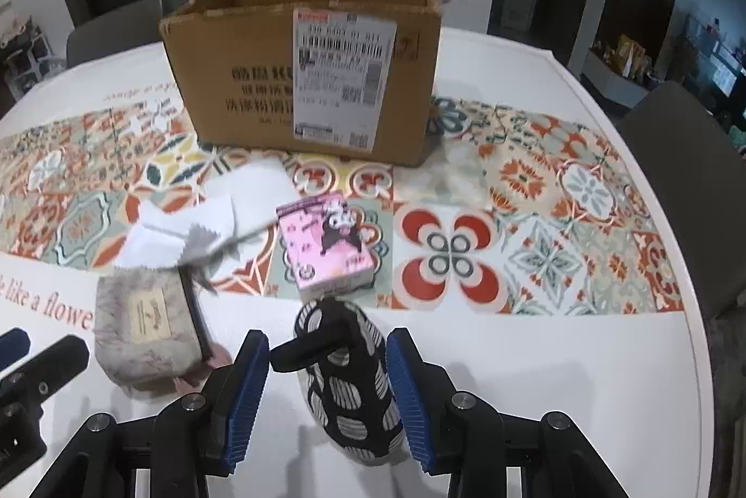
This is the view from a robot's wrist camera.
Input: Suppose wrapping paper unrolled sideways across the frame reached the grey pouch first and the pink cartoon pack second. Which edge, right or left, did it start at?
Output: Left.
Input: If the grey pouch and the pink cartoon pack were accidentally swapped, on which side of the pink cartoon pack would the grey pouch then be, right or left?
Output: Right.
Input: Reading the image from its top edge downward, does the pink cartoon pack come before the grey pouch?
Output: Yes.
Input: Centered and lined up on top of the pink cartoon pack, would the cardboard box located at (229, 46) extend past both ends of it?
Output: Yes.
